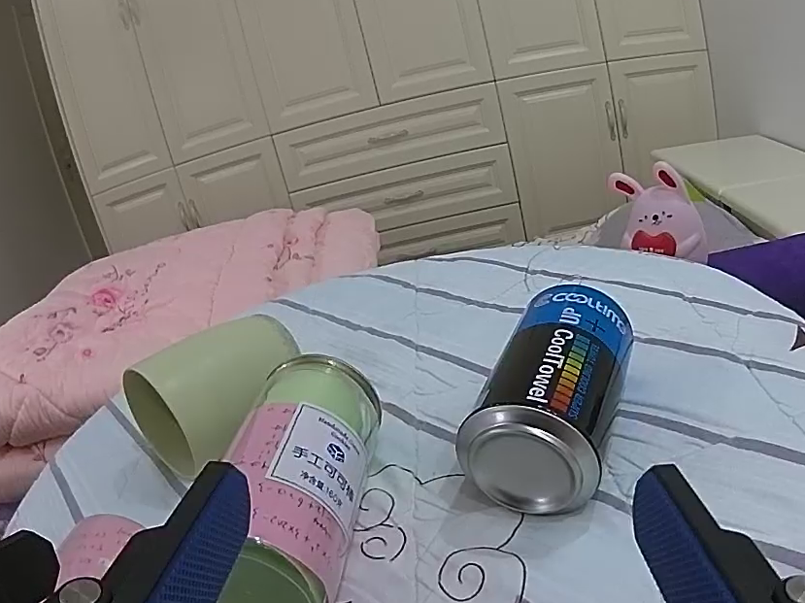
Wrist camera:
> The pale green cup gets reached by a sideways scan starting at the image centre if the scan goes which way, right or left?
Left.
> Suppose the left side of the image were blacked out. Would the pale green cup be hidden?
Yes.
